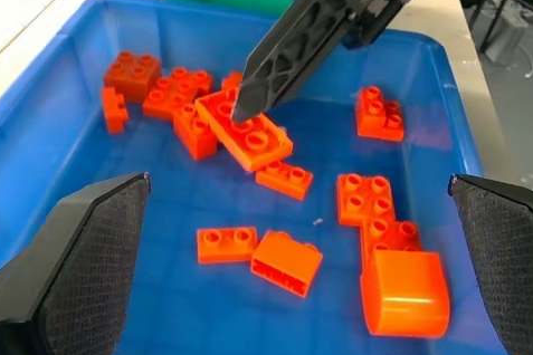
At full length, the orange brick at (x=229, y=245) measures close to 3.0 centimeters.
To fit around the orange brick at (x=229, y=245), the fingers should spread 1.7 centimeters.
